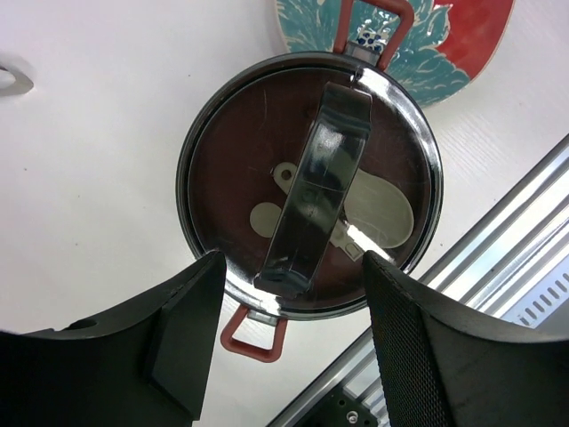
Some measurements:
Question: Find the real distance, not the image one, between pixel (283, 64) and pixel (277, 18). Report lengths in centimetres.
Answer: Somewhere around 17.0 cm.

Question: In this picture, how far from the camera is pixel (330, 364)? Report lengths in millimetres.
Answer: Somewhere near 400 mm.

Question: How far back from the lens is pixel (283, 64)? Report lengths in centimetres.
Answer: Depth: 17.0 cm.

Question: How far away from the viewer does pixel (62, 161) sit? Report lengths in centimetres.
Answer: Its depth is about 35.6 cm.

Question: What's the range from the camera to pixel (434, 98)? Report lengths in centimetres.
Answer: 32.2 cm, roughly.

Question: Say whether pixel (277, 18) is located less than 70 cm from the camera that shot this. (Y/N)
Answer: Y

